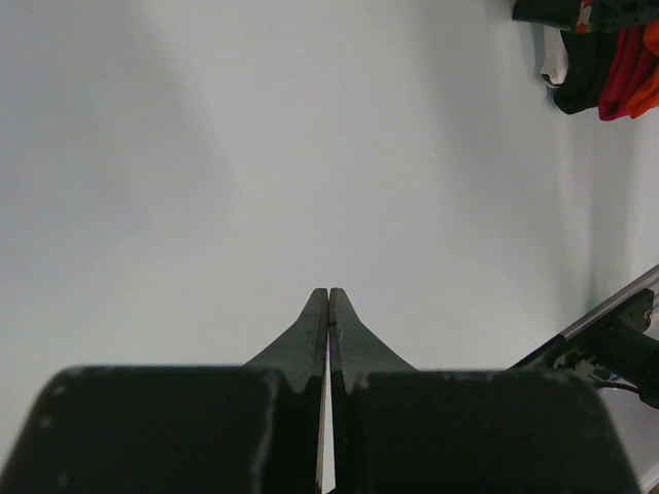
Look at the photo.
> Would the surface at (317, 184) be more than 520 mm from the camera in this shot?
no
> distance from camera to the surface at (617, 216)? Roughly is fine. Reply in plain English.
The surface at (617, 216) lies at roughly 468 mm from the camera.
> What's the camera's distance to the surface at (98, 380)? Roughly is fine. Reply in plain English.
From where the picture was taken, the surface at (98, 380) is about 34 mm away.
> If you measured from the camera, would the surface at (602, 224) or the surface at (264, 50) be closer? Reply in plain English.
Between the surface at (602, 224) and the surface at (264, 50), the one more in the foreground is the surface at (264, 50).
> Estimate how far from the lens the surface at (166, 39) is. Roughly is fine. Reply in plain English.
The distance from the camera to the surface at (166, 39) is 222 mm.
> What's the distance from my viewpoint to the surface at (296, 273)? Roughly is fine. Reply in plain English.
The picture puts the surface at (296, 273) at a depth of 304 mm.
